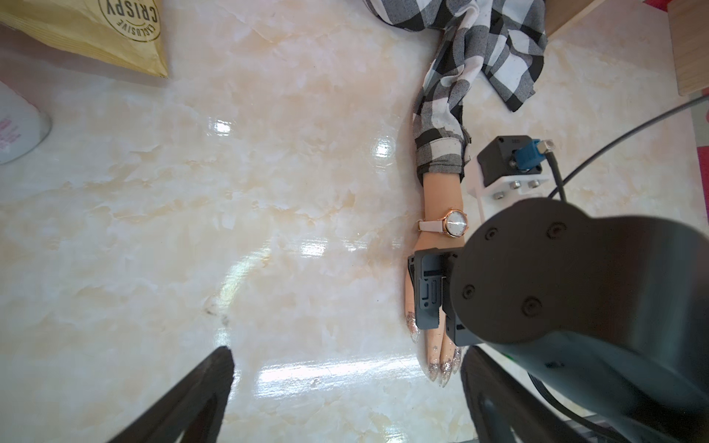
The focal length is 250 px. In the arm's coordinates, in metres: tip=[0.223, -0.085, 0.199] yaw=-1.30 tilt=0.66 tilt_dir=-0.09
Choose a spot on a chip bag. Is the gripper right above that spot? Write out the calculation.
Chip bag: pixel (109, 31)
Spot straight below the gripper: (307, 291)
Gap right in the image: about -0.183 m
Gap up in the image: about 0.223 m
Image right, in the arm's axes = (cos(yaw), sin(yaw)) = (cos(-1.30), sin(-1.30)) = (0.267, -0.964)
Image up, in the arm's axes = (-sin(yaw), cos(yaw)) = (0.964, 0.267)
Move = gap right * image right + gap up * image up = -0.183 * (0.267, -0.964) + 0.223 * (0.964, 0.267) = (0.166, 0.236) m
New position = tip + move = (0.223, -0.085) + (0.166, 0.236) = (0.389, 0.151) m
Distance to move = sqrt(0.166^2 + 0.236^2) = 0.289 m
Lined up (within 0.02 m)? 0.289 >= 0.02, so no
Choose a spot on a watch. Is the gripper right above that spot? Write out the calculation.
Watch: pixel (451, 225)
Spot straight below the gripper: (307, 291)
Gap right in the image: about 0.150 m
Gap up in the image: about 0.066 m
Image right, in the arm's axes = (cos(yaw), sin(yaw)) = (cos(-1.30), sin(-1.30)) = (0.267, -0.964)
Image up, in the arm's axes = (-sin(yaw), cos(yaw)) = (0.964, 0.267)
Move = gap right * image right + gap up * image up = 0.150 * (0.267, -0.964) + 0.066 * (0.964, 0.267) = (0.104, -0.127) m
New position = tip + move = (0.223, -0.085) + (0.104, -0.127) = (0.327, -0.212) m
Distance to move = sqrt(0.104^2 + (-0.127)^2) = 0.164 m
Lined up (within 0.02 m)? 0.164 >= 0.02, so no
